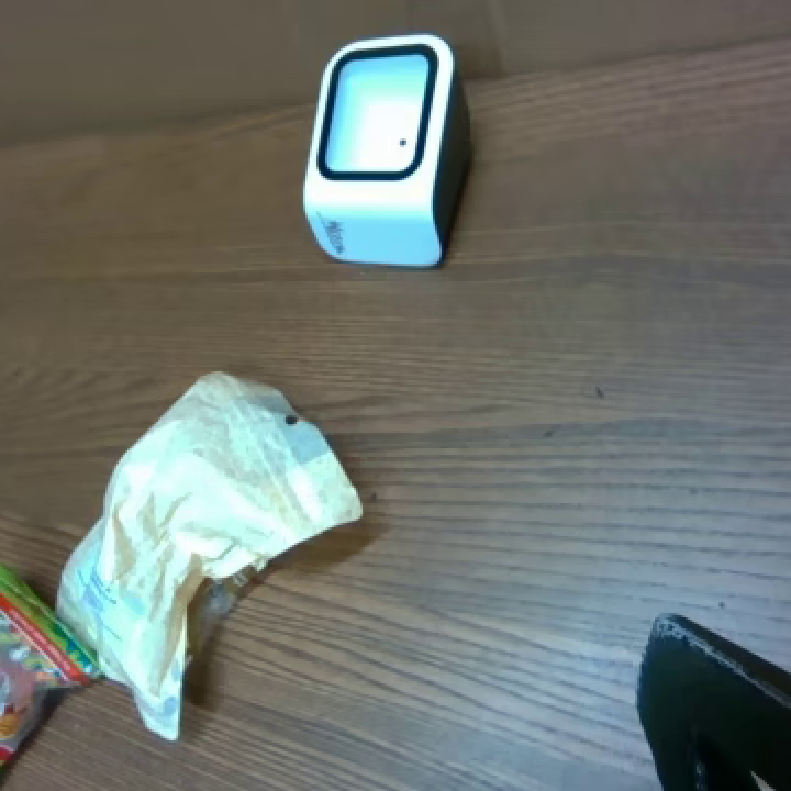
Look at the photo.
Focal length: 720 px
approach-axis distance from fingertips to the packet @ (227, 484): 26.8 centimetres
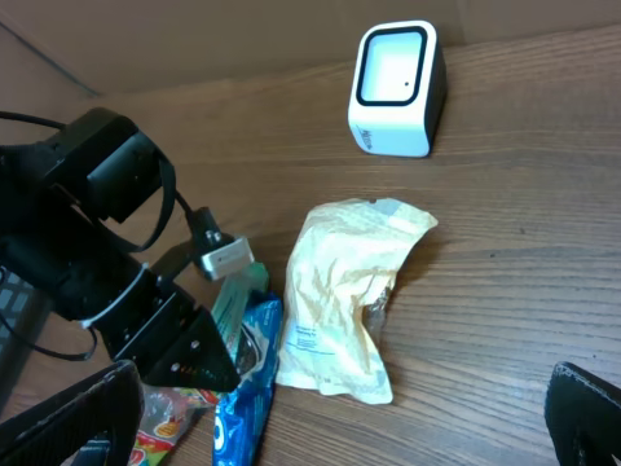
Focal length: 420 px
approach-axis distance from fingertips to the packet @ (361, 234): 28.9 centimetres
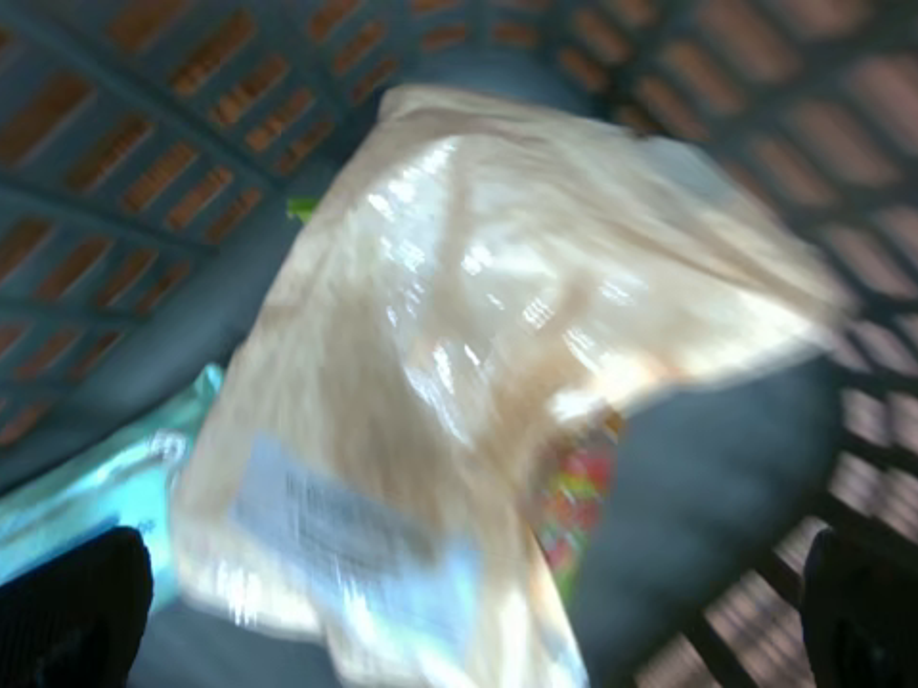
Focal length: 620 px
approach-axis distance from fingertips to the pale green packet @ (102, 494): 10.1 centimetres
